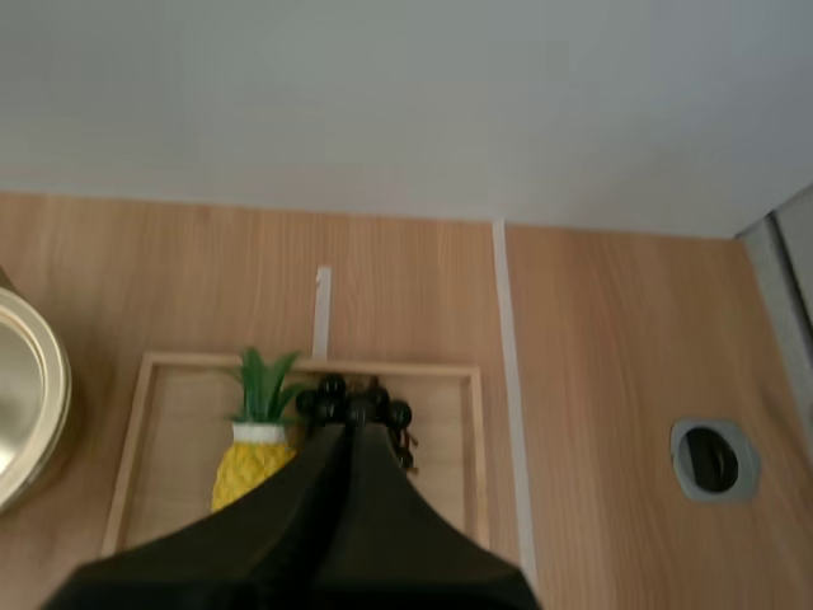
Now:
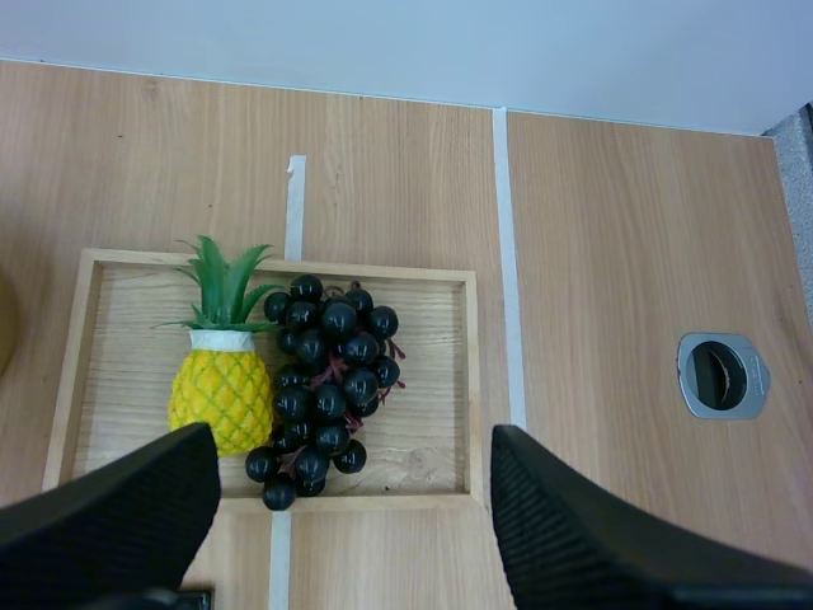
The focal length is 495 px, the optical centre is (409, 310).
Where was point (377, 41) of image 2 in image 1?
[393, 175]
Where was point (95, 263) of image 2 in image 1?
[153, 364]
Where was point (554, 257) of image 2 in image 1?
[551, 351]
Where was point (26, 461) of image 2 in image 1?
[83, 542]
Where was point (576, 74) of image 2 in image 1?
[562, 195]
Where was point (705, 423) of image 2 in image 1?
[701, 506]
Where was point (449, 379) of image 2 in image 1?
[458, 465]
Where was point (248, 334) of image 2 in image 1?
[282, 428]
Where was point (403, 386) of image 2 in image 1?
[416, 472]
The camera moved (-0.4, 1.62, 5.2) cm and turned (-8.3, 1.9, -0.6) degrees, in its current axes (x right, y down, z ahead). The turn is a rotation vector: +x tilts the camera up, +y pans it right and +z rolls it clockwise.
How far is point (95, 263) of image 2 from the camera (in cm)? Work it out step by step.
Match in image 1: (153, 364)
Lens distortion: small
Corrected for the turn = (153, 364) rotated by (8.3, -1.9, 0.6) degrees = (133, 290)
Shift in x = 133 - 95 = 38 px
Pixels from centre = 133 - 409 = -276 px
Depth = (focal length * move right - pixels from centre * move ahead) / shift = (495 * (-0.4) - (-276) * 5.2) / 38 = (-198 - (-1435.2)) / 38 = 1237.2 / 38 = 32.6 cm
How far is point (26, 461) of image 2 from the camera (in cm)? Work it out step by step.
Match in image 1: (83, 542)
Lens distortion: small
Corrected for the turn = (83, 542) rotated by (8.3, -1.9, 0.6) degrees = (76, 460)
Shift in x = 76 - 26 = 50 px
Pixels from centre = 76 - 409 = -333 px
Depth = (focal length * move right - pixels from centre * move ahead) / shift = (495 * (-0.4) - (-333) * 5.2) / 50 = (-198 - (-1731.6)) / 50 = 1533.6 / 50 = 30.7 cm
